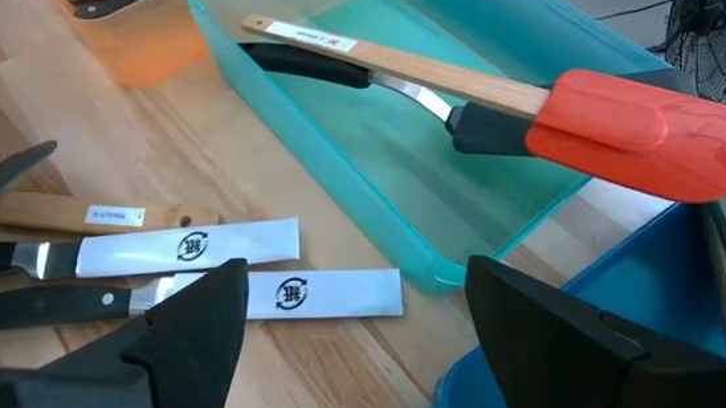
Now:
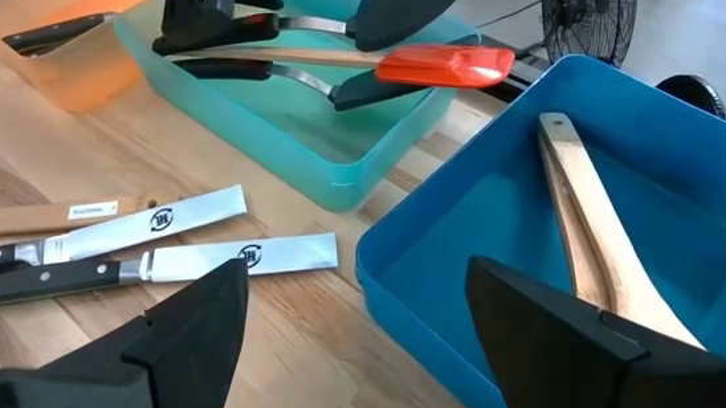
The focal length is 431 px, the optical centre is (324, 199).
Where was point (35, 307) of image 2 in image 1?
[27, 334]
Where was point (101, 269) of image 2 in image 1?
[107, 300]
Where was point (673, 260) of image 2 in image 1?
out of view
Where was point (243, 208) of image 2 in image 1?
[295, 252]
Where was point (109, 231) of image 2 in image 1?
[128, 248]
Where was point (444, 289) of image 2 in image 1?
out of view
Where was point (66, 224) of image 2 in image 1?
[82, 228]
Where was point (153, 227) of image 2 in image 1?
[180, 254]
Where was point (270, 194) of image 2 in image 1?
[332, 232]
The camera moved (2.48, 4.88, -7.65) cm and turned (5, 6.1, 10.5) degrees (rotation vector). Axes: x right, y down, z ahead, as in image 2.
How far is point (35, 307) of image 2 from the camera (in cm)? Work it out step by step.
Same point in image 1: (27, 334)
Lens distortion: small
Without the rotation = (27, 334) rotated by (-5, -6.1, -10.5) degrees = (-22, 454)
Disparity in y = 454 - 307 = 147 px
Pixels from centre = 454 - 199 = 255 px
Depth = (focal length · move down - pixels from centre · move ahead) / disparity = (431 · 4.88 - 255 · (-7.65)) / 147 = (2103.28 - (-1950.75)) / 147 = 4054.03 / 147 = 27.6 cm
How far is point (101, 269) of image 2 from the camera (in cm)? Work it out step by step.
Same point in image 1: (107, 300)
Lens distortion: small
Without the rotation = (107, 300) rotated by (-5, -6.1, -10.5) degrees = (67, 394)
Disparity in y = 394 - 269 = 125 px
Pixels from centre = 394 - 199 = 195 px
Depth = (focal length · move down - pixels from centre · move ahead) / disparity = (431 · 4.88 - 195 · (-7.65)) / 125 = (2103.28 - (-1491.75)) / 125 = 3595.03 / 125 = 28.8 cm
